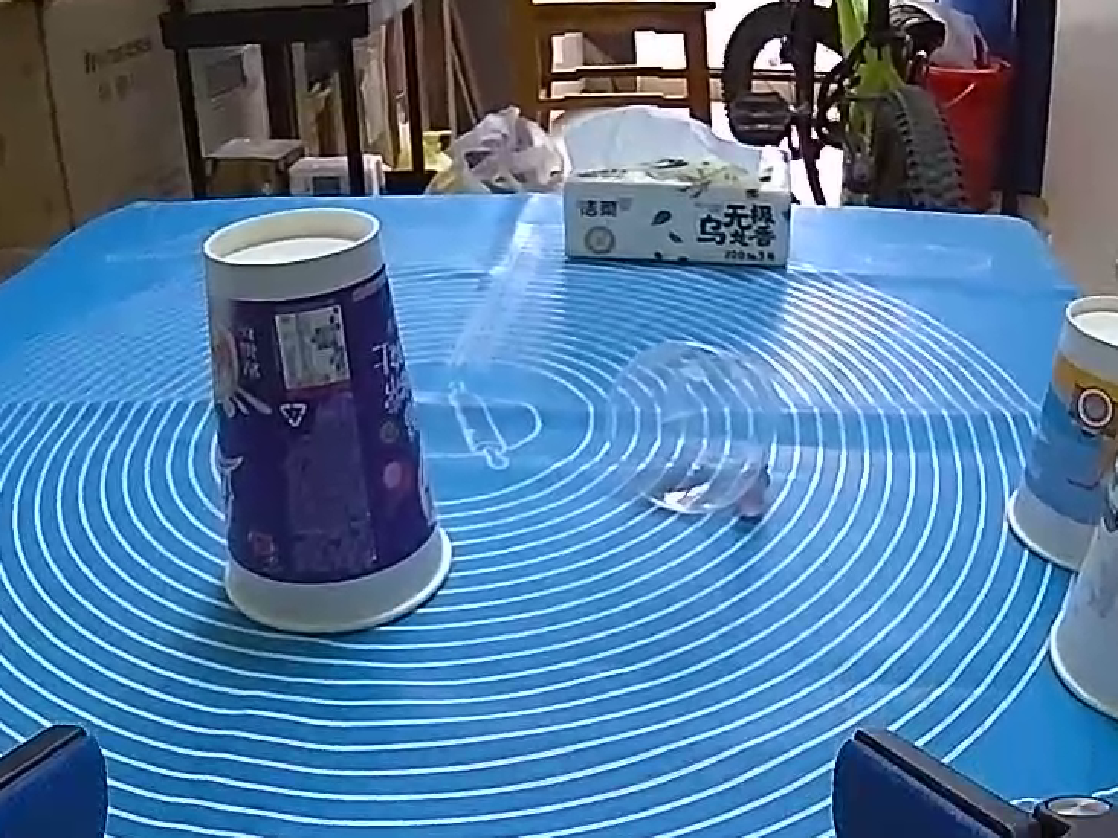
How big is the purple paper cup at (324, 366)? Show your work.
True size ~ 13.9 cm
Edges: (314, 209), (341, 631)
Apparent size = sqrt((341 - 314)**2 + (631 - 209)**2) = 423 px
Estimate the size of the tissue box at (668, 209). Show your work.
True size ~ 13.2 cm
Edges: (564, 206), (789, 214)
Apparent size = sqrt((789 - 564)**2 + (214 - 206)**2) = 225 px
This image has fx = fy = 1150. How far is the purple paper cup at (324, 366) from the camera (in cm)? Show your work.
Depth = focal length * true size / apparent size = 1150 * 13.9 / 423 = 37.8 cm
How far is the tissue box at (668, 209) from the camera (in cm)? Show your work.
Depth = focal length * true size / apparent size = 1150 * 13.2 / 225 = 67.5 cm
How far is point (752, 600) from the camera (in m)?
0.380
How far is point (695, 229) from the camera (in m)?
0.646
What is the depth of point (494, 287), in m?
0.646
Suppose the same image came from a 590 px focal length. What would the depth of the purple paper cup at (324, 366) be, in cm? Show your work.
Depth = focal length * true size / apparent size = 590 * 13.9 / 423 = 19.4 cm
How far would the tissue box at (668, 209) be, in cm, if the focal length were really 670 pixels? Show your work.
Depth = focal length * true size / apparent size = 670 * 13.2 / 225 = 39.3 cm
